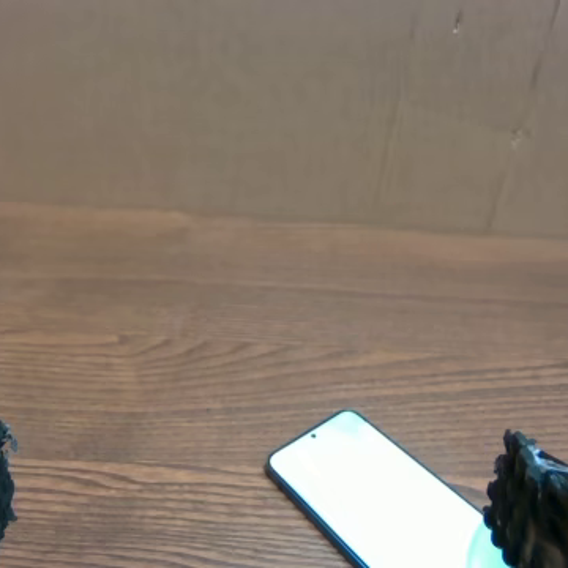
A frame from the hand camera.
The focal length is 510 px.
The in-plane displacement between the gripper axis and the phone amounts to 6.9 centimeters right and 15.8 centimeters down.
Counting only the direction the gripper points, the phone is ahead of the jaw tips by 12.3 centimeters.
